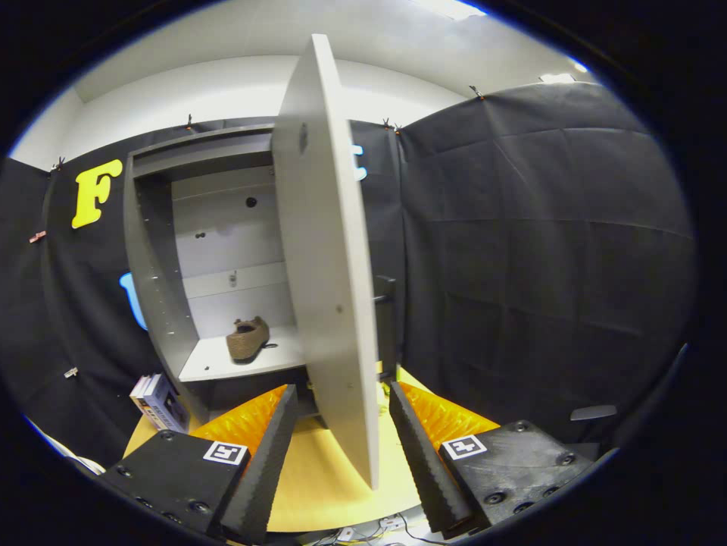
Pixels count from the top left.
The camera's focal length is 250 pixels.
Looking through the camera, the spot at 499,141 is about 68 centimetres away.
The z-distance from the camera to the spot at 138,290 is 34 centimetres.
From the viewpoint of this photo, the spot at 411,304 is 121 centimetres away.
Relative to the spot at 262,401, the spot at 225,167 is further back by 46 centimetres.
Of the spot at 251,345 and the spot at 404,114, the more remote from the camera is the spot at 404,114.
